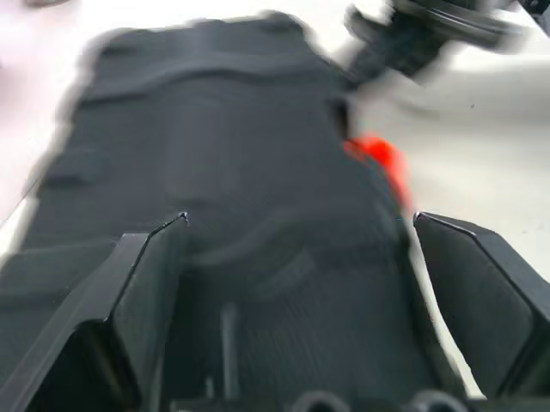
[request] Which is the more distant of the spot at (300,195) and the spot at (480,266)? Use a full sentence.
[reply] Comparing the spot at (480,266) and the spot at (300,195), the more distant object is the spot at (300,195).
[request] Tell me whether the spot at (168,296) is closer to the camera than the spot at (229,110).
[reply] Yes.
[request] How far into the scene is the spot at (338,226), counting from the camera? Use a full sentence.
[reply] Measured from the camera, the spot at (338,226) is 4.3 inches away.
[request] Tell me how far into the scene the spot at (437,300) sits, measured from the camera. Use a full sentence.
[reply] The camera sees the spot at (437,300) at a depth of 3.5 inches.
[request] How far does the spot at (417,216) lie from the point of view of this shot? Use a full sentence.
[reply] Looking through the camera, the spot at (417,216) is about 3.8 inches away.
